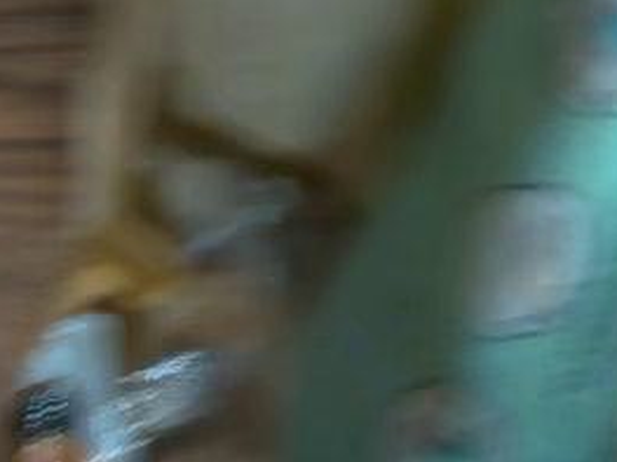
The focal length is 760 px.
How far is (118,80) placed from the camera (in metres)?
0.117

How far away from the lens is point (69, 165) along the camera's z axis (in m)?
0.132

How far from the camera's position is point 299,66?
0.108 m

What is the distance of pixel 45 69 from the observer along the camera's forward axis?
12.2cm

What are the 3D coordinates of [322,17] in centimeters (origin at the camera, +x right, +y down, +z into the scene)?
(0.2, -2.8, 10.5)

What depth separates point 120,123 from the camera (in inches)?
4.72

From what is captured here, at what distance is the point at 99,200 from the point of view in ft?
0.424

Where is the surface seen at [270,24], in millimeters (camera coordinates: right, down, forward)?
(-5, -28, 107)

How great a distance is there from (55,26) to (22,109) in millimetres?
17

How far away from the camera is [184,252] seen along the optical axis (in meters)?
0.129

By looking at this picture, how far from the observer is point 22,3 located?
0.115 metres

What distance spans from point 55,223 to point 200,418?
4.3cm

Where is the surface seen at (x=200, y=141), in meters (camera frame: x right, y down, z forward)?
(-0.016, -0.013, 0.118)

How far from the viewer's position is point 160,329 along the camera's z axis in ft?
0.446
